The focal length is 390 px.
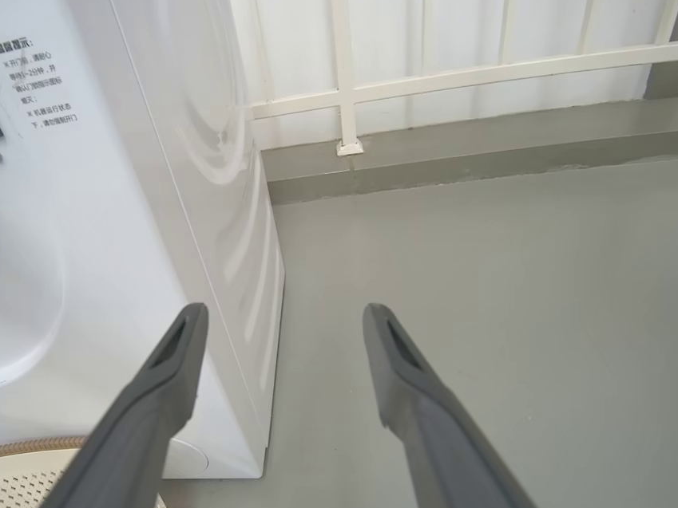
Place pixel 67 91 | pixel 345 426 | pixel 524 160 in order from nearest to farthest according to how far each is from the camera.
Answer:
1. pixel 67 91
2. pixel 345 426
3. pixel 524 160

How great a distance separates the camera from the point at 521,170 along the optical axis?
1037 mm

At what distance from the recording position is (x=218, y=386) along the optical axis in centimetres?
32.8

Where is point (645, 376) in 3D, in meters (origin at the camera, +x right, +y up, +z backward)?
(0.387, -0.157, -0.542)

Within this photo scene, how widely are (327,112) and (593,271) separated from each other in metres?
0.754

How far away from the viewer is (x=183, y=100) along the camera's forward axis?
0.308m

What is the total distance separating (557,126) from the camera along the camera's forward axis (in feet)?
3.599

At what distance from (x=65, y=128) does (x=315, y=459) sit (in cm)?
44.3

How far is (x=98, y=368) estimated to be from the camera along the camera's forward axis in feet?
1.007

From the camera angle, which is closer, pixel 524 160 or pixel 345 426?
pixel 345 426

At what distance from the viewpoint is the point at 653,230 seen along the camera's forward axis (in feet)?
2.614

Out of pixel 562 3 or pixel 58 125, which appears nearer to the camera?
pixel 58 125

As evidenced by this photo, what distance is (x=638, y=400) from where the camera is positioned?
0.514m

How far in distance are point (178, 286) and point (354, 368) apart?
1.242ft

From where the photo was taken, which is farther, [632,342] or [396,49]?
[396,49]

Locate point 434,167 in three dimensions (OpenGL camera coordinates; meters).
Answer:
(0.227, 0.209, -1.030)

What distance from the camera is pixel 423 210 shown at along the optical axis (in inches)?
37.50

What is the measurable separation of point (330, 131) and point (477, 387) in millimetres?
849

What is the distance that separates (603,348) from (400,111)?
2.700 ft

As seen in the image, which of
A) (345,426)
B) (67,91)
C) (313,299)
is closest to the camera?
(67,91)

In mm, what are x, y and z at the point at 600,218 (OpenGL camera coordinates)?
(502, 67, -847)

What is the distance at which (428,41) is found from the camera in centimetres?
103.6

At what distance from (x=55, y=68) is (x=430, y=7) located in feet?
3.349
